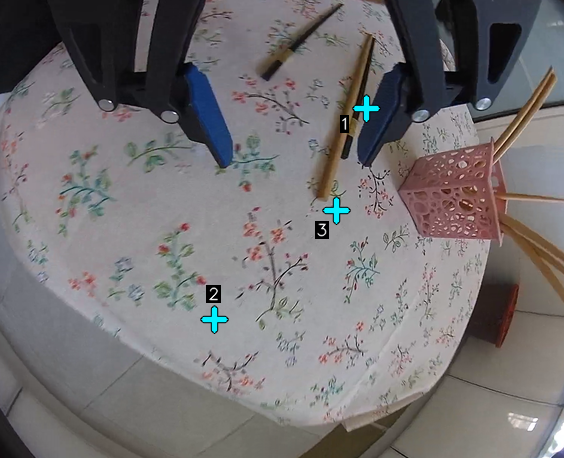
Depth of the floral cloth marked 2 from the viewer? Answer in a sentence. It's 14.2 cm away.
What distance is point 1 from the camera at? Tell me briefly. Roughly 19.8 cm.
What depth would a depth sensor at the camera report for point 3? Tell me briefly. Looks like 18.1 cm.
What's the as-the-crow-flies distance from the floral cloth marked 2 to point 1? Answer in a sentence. That's roughly 22.6 cm.
